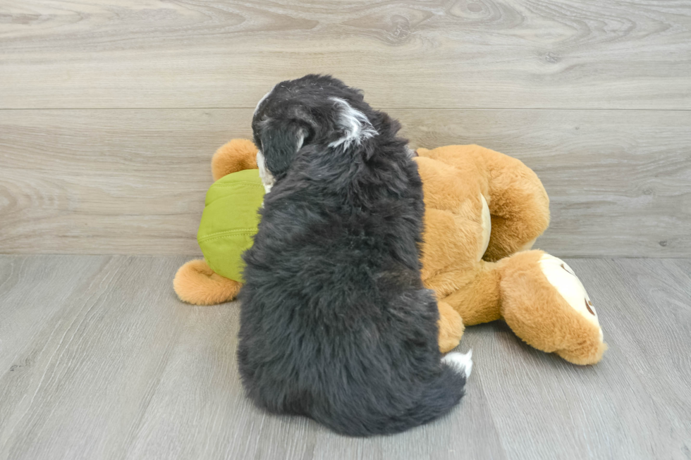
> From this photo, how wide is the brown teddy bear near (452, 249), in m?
Around 0.21 metres.
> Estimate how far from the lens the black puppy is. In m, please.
Around 0.50 metres.
